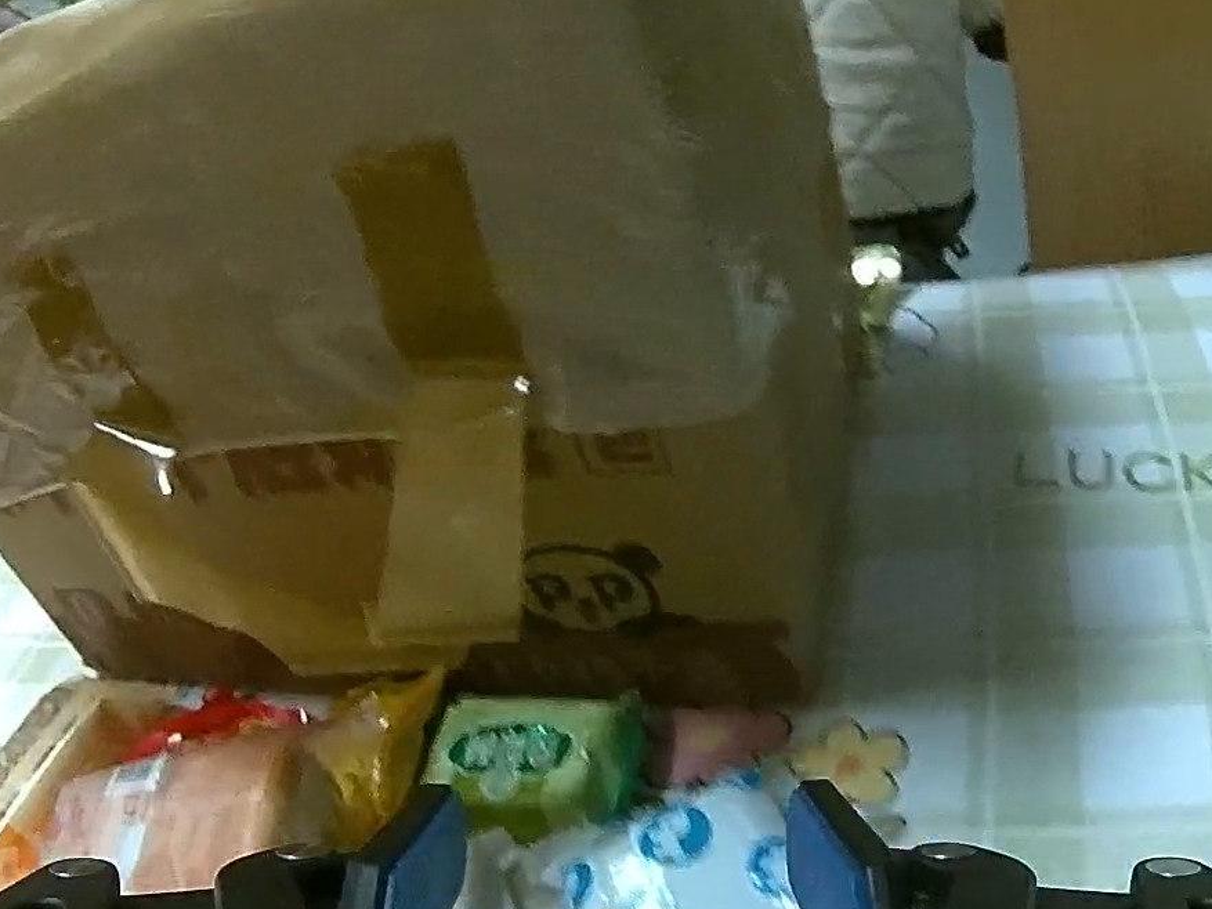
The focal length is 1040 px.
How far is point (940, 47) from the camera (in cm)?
71.7
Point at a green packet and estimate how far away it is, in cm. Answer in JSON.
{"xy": [531, 771], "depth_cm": 28.6}
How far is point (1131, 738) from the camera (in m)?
0.259
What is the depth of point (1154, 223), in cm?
55.6
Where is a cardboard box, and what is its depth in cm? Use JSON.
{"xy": [377, 285], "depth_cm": 22.7}
